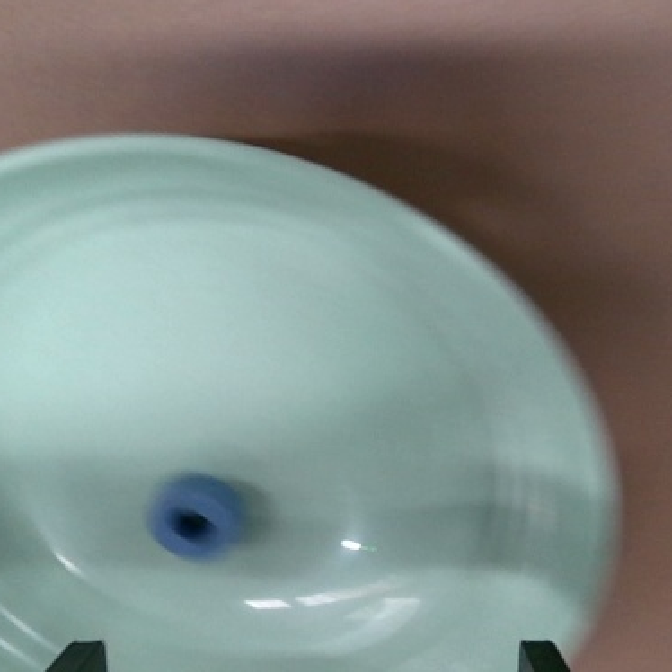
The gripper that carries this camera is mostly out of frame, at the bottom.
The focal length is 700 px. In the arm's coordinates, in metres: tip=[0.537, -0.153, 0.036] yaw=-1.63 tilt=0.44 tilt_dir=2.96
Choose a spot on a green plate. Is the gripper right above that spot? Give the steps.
Green plate: at (85, 322)
Where the gripper would land: (330, 542)
Offset right in the image ≈ -0.057 m
Offset up in the image ≈ 0.068 m
Image right, in the arm's axes = (cos(yaw), sin(yaw)) = (cos(-1.63), sin(-1.63)) = (-0.059, -0.998)
Image up, in the arm's axes = (-sin(yaw), cos(yaw)) = (0.998, -0.059)
Move = offset right * image right + offset up * image up = -0.057 * (-0.059, -0.998) + 0.068 * (0.998, -0.059) = (0.071, 0.053) m
Target = tip + move = (0.537, -0.153) + (0.071, 0.053) = (0.608, -0.100) m
Distance to move = sqrt(0.071^2 + 0.053^2) = 0.089 m
Lined up (within 0.02 m)? 0.089 >= 0.02, so no
